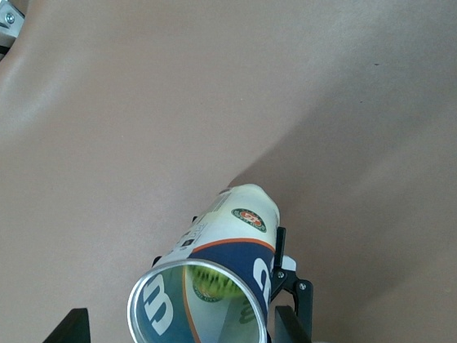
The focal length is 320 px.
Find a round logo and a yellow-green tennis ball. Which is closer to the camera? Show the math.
Round logo: pixel (252, 218), depth ≈ 20.6 cm
Yellow-green tennis ball: pixel (214, 285), depth ≈ 18.0 cm
Comparison: 18.0 < 20.6
Answer: yellow-green tennis ball
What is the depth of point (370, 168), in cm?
30.9
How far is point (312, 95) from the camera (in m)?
0.306
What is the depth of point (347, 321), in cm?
35.2
